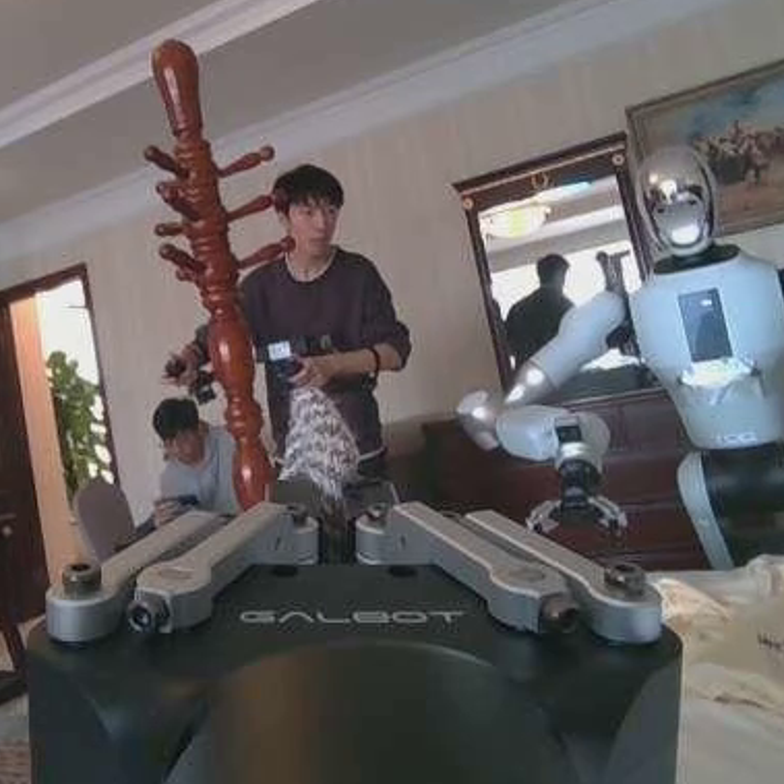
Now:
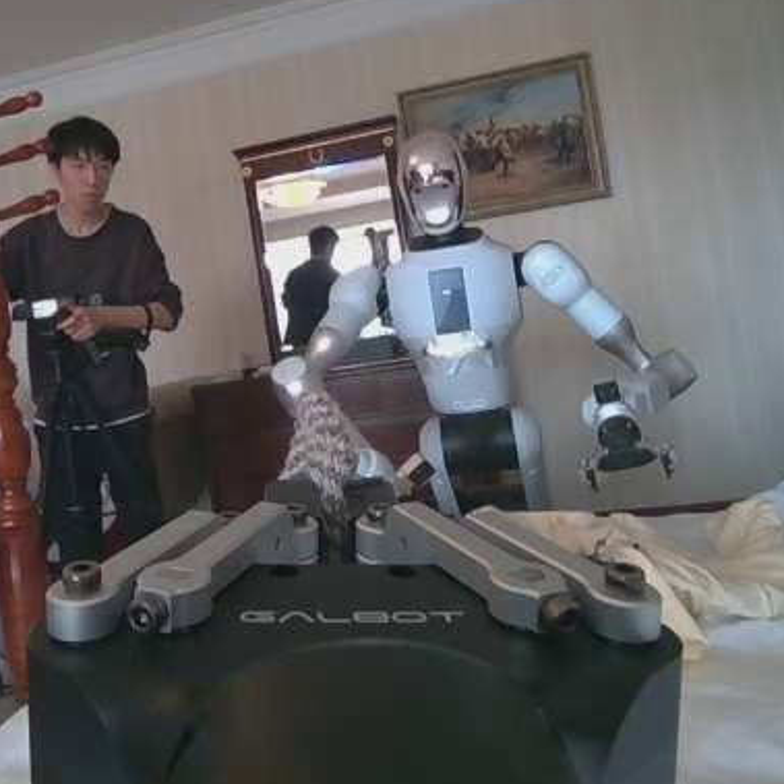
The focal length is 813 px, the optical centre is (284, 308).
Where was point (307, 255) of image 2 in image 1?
[535, 284]
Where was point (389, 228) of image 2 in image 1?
[624, 250]
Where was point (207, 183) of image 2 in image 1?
[428, 218]
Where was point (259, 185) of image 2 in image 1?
[481, 216]
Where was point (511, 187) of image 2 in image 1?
[767, 196]
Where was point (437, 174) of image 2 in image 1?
[682, 191]
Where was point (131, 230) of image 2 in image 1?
[356, 271]
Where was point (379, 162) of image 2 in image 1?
[610, 182]
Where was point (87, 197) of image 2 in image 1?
[316, 242]
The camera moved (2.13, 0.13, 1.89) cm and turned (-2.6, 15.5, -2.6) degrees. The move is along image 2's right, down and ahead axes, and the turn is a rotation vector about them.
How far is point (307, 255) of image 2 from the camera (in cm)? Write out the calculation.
In image 1: (535, 284)
Lens distortion: small
Corrected for the turn = (535, 284) rotated by (2.6, -15.5, 2.6) degrees = (309, 255)
Disparity in x = 309 - 307 = 2 px, too small to triangulate
Depth by eye: about 365.3 cm
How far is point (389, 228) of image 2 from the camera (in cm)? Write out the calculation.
In image 1: (624, 250)
Lens distortion: small
Corrected for the turn = (624, 250) rotated by (2.6, -15.5, 2.6) degrees = (390, 228)
Disparity in x = 390 - 389 = 1 px, too small to triangulate
Depth by eye: about 356.1 cm
